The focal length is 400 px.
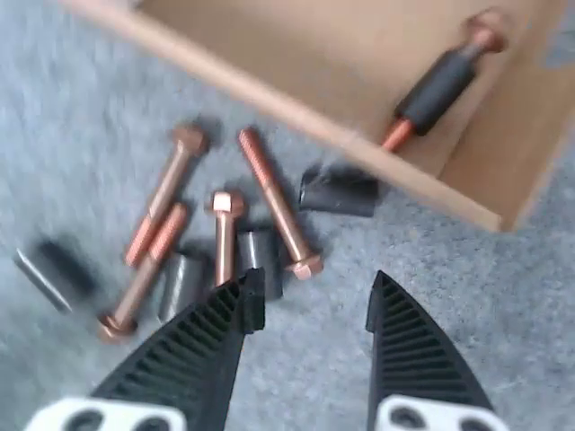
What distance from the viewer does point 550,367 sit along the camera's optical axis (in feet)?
0.696

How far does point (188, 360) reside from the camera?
0.294 feet

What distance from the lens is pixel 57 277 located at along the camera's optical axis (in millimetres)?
184

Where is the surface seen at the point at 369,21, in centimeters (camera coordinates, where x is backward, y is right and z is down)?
(-18.4, 3.3, -8.8)

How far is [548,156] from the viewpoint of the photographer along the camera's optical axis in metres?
0.133

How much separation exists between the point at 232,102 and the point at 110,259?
96mm

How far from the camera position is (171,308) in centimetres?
18.6

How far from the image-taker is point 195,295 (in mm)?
189

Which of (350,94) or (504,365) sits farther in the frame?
(504,365)

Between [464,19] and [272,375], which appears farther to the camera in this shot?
[272,375]

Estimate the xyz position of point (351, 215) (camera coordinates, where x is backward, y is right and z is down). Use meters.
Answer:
(-0.184, 0.025, 0.000)

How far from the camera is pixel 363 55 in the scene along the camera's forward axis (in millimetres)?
186

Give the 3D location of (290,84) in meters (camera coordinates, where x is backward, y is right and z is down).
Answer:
(-0.187, -0.003, -0.060)

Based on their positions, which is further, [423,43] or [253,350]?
[253,350]

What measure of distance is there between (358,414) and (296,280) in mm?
81

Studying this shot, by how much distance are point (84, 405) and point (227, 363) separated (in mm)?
32

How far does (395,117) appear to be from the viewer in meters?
0.188

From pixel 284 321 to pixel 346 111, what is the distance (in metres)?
0.107

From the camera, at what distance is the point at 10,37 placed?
0.183 meters

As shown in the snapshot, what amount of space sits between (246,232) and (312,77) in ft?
0.253

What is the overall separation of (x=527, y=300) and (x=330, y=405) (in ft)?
0.376
